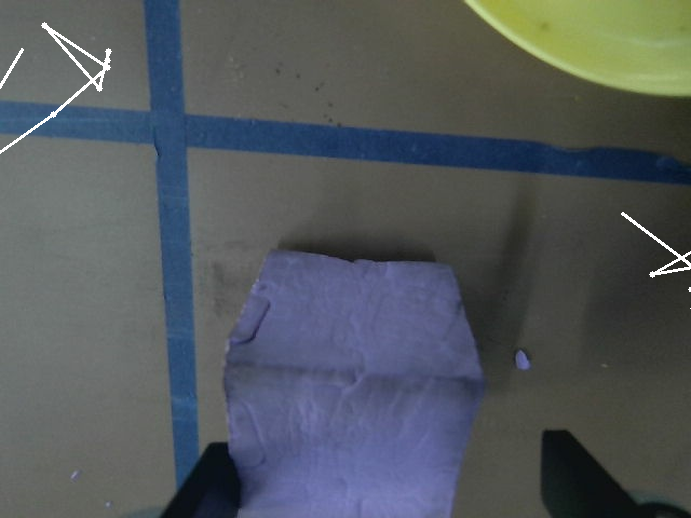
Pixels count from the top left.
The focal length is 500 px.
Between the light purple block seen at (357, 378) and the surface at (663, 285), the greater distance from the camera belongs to the surface at (663, 285).
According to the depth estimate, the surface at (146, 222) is 16.5 cm from the camera.
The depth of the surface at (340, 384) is 11.3 cm.
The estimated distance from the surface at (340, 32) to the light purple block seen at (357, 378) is 9.7 cm.
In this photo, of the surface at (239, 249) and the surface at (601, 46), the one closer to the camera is the surface at (601, 46).
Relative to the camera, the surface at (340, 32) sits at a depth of 14.3 cm.
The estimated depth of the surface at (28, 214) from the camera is 16.4 cm.
